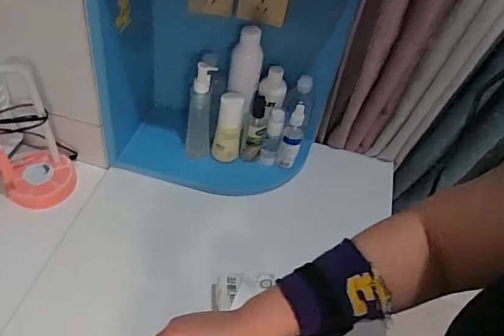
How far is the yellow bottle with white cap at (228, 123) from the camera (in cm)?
83.9
